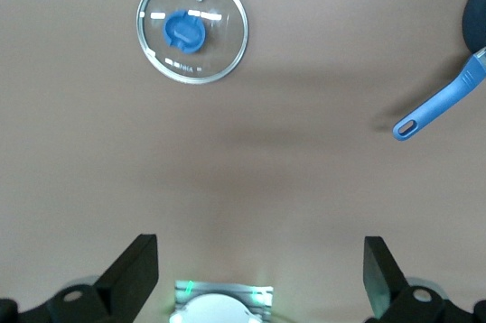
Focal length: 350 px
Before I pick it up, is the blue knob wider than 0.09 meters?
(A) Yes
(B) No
(B) No
